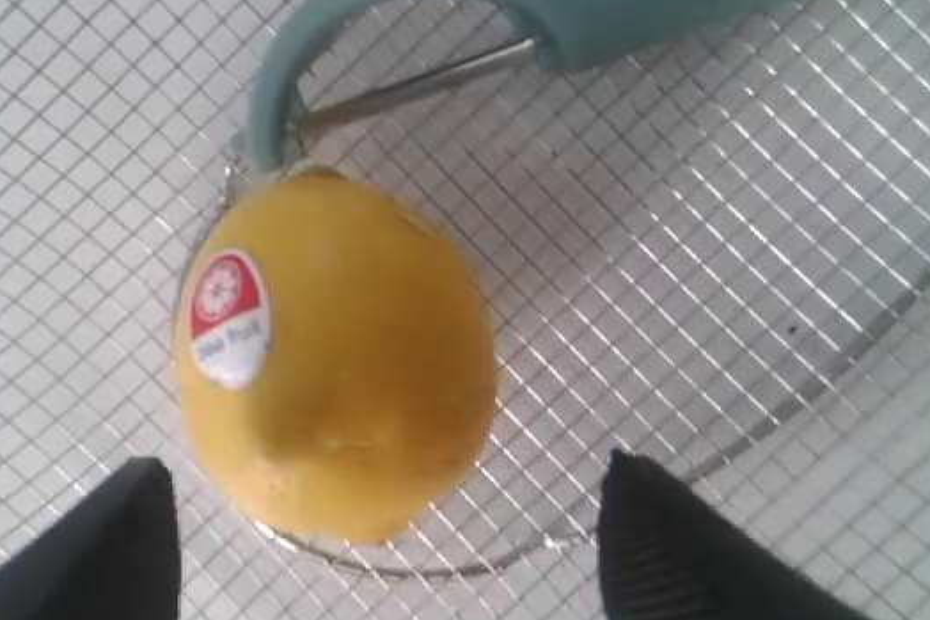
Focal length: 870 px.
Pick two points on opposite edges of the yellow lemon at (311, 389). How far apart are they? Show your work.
Physical size ≈ 5.8 cm
Opposite edges: (230, 499), (431, 228)
Size in pixels = √((431 − 230)² + (499 − 228)²) = 337 px
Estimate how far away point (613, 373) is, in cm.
18.9
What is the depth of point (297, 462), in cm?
13.6
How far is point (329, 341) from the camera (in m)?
0.132
